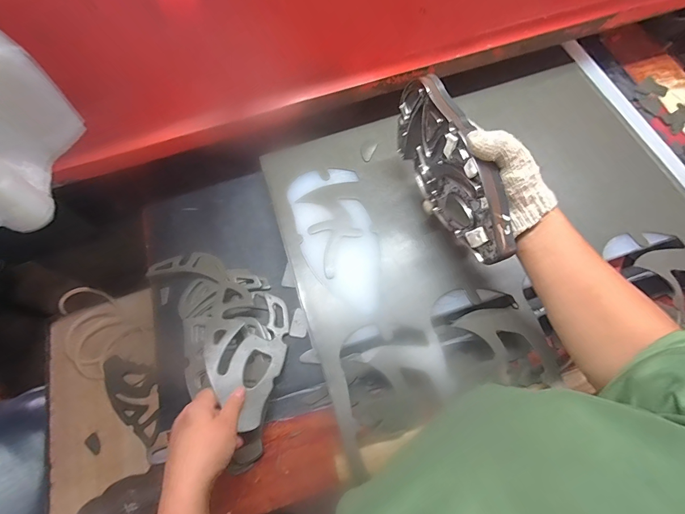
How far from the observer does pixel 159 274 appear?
0.519 metres

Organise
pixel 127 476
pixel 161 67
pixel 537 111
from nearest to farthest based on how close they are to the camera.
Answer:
pixel 161 67 → pixel 537 111 → pixel 127 476

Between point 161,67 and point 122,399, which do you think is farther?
point 122,399

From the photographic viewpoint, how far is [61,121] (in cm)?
35.6

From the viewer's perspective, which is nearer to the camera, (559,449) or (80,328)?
(559,449)

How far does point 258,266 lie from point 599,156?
1.820ft

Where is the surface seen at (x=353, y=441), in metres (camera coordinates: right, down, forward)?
(0.013, 0.210, 0.398)

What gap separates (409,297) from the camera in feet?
1.505

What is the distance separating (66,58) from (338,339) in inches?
18.05

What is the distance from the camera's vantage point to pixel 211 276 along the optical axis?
1.698ft

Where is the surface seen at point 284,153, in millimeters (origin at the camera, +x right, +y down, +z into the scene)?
(-95, -169, 572)

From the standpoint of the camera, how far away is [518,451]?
231 millimetres

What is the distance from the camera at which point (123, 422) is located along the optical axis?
0.699 m

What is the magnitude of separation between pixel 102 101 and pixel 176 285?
25.7 cm

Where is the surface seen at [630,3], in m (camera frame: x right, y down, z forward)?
(0.450, -0.396, 0.545)

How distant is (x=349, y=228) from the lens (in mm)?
499

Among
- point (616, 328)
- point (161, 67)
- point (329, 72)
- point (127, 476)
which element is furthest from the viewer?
point (127, 476)

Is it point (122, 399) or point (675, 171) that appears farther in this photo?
point (122, 399)

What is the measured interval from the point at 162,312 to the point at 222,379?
0.154 meters

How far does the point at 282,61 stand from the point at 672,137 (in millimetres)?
646

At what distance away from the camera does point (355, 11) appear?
0.452 meters

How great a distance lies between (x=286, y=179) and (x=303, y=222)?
8.2 centimetres

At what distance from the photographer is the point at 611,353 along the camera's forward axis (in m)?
0.318
